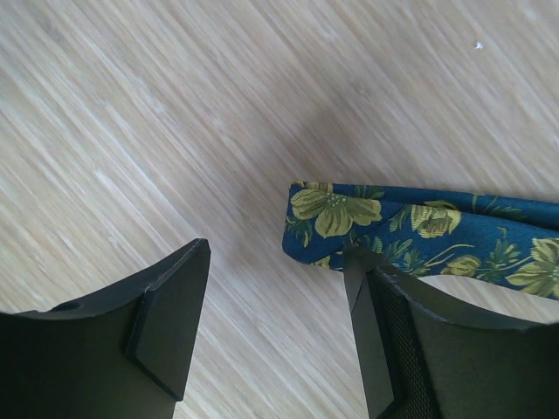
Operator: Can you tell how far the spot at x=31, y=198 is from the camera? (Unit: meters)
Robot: 0.197
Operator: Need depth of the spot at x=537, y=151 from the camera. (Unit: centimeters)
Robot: 17.0
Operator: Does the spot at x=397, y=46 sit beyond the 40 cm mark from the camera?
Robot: No.
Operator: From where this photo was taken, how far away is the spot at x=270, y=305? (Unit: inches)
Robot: 7.6
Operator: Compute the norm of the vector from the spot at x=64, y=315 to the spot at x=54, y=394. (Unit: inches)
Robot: 0.5
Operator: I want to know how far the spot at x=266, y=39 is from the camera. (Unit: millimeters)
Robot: 174
